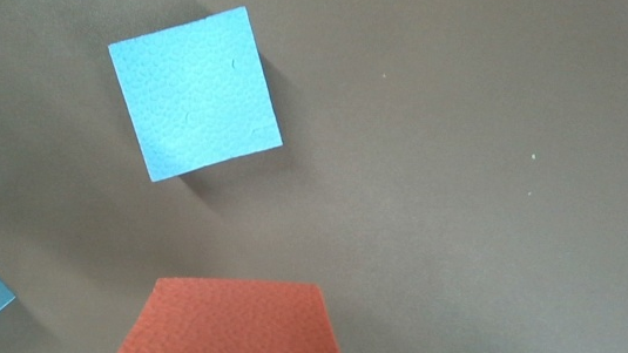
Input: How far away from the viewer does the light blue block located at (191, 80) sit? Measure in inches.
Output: Approx. 7.5 in
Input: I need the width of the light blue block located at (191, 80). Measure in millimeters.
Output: Approx. 58 mm
